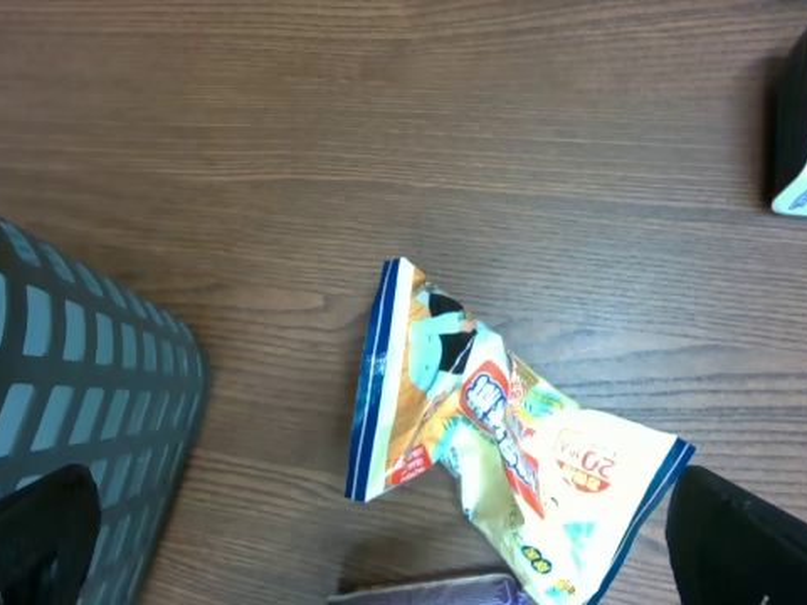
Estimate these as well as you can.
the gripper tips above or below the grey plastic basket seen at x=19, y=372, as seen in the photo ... Below
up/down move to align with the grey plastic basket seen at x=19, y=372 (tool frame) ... Down: 3.0 cm
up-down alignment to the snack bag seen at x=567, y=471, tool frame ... Down: 15.4 cm
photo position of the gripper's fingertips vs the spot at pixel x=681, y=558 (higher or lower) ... Higher
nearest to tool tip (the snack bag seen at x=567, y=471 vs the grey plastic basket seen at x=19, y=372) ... The grey plastic basket
